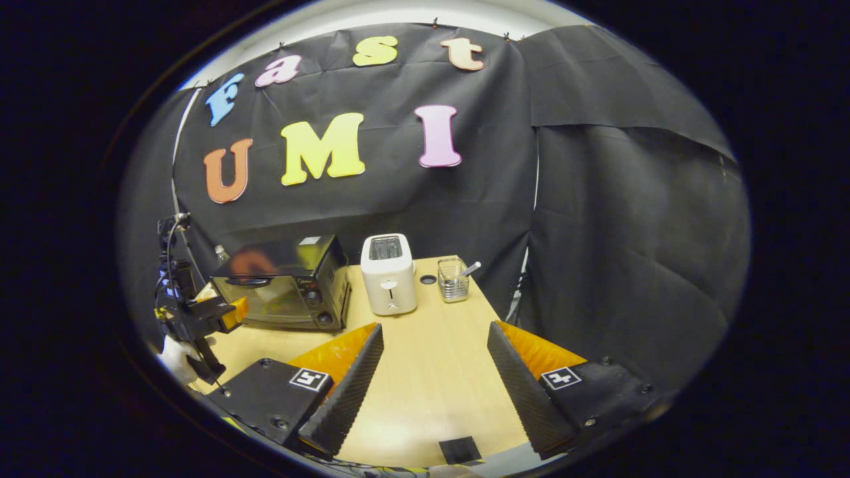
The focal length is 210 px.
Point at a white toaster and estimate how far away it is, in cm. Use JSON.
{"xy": [388, 266], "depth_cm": 47.8}
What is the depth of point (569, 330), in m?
0.680
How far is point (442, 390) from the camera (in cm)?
30.9
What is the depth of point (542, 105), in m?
0.633
